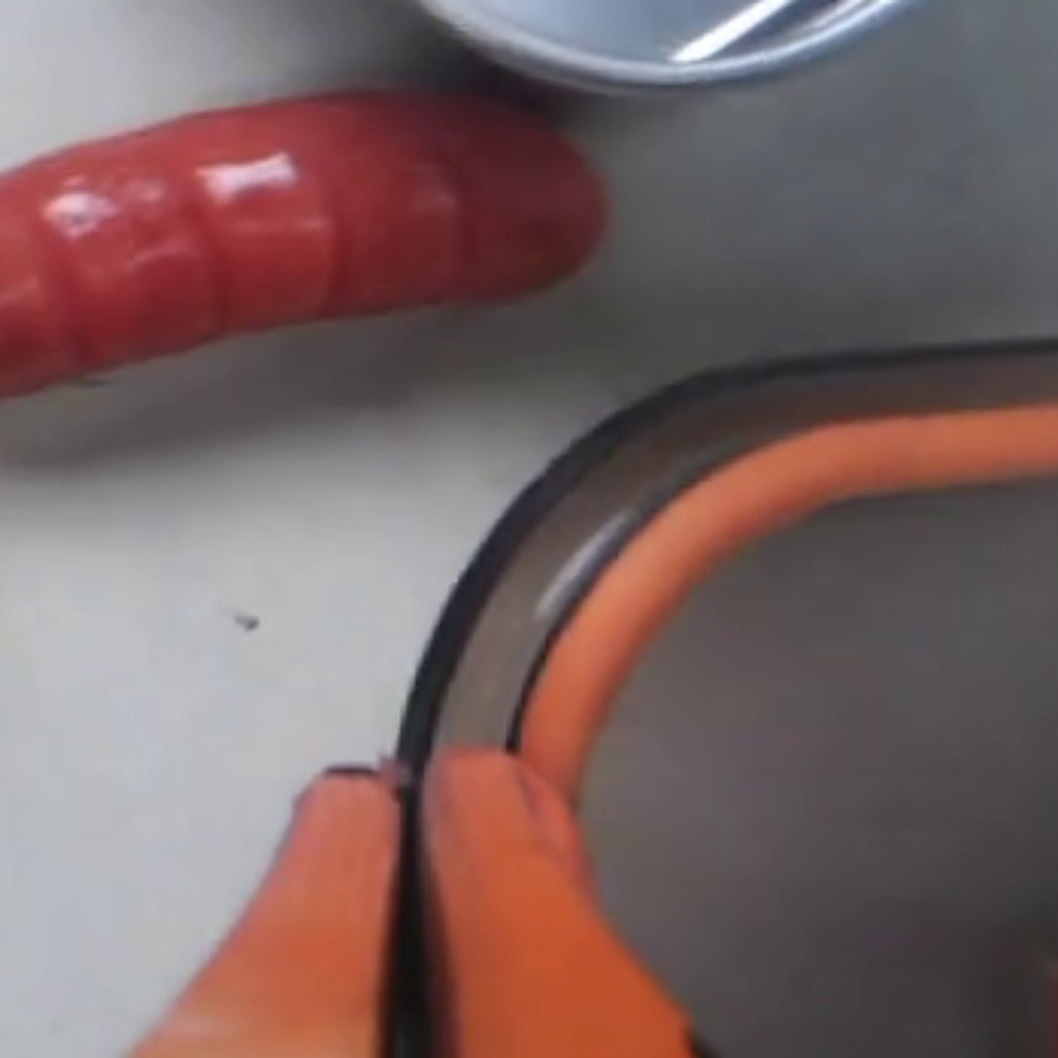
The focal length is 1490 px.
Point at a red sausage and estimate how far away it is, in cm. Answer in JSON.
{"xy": [213, 225], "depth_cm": 18.0}
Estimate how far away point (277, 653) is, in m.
0.207
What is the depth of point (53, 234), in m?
0.180
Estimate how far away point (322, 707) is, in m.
0.207
